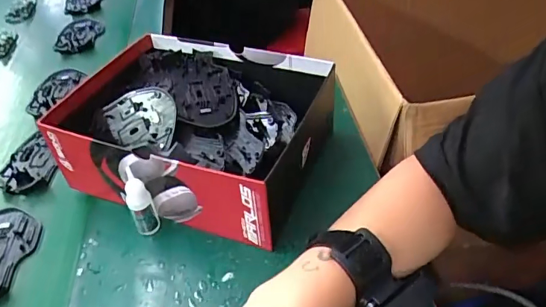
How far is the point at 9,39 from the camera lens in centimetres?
75.0

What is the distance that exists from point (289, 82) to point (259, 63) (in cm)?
4.1

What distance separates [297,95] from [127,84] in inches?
7.43

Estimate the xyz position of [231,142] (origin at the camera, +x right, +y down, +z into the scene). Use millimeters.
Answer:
(-42, -11, 456)

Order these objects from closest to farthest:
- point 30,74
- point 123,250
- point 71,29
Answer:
point 123,250, point 30,74, point 71,29

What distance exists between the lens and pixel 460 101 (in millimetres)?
429

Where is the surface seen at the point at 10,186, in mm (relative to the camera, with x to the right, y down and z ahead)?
(-289, 37, 498)

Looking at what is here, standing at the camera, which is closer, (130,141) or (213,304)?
(213,304)

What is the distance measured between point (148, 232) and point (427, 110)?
288mm

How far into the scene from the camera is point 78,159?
0.435 metres

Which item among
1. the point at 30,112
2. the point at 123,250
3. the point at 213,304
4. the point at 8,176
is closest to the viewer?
the point at 213,304

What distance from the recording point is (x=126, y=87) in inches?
19.74

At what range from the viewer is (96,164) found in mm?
429

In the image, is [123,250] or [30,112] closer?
[123,250]

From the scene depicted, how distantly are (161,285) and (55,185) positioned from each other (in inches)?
7.78

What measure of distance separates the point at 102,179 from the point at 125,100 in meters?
0.084

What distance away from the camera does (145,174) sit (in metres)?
0.400

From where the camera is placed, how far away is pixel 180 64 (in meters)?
0.501

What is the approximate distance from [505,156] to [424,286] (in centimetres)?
11.2

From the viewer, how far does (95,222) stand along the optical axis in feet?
1.474

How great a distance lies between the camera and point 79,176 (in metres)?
0.455

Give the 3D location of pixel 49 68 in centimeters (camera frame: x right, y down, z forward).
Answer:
(-34.7, -13.2, 70.1)
